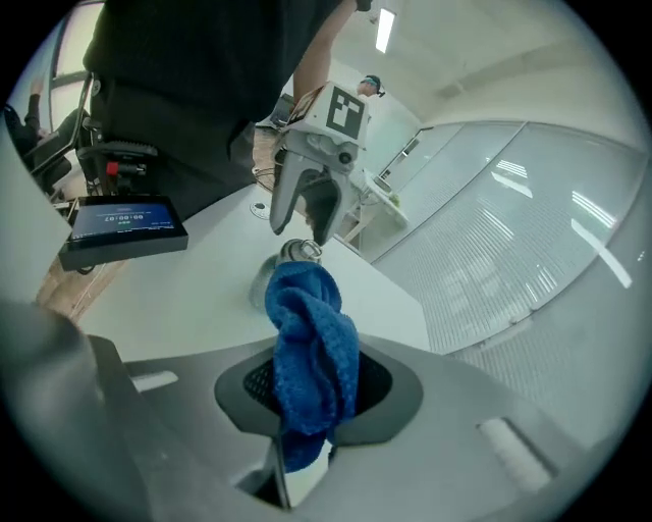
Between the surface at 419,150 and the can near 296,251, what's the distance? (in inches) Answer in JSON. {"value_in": 124.3}
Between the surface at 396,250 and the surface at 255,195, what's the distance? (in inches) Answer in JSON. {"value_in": 54.2}
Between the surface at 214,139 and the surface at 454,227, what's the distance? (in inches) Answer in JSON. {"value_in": 53.1}
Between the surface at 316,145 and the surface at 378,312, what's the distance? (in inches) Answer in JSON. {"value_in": 15.9}
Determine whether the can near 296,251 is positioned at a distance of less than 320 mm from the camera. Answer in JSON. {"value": true}
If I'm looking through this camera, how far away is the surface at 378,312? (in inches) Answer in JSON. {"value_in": 15.6}
